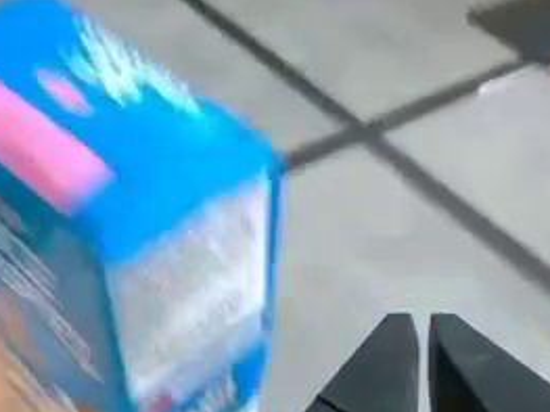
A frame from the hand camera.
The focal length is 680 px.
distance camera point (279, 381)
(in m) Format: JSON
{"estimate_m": 1.335}

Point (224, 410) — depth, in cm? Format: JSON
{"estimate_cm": 17.8}

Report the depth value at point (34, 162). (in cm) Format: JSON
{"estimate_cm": 12.1}

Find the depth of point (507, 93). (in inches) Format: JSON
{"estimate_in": 83.8}

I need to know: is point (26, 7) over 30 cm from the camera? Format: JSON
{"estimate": false}

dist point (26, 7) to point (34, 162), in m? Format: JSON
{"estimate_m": 0.051}

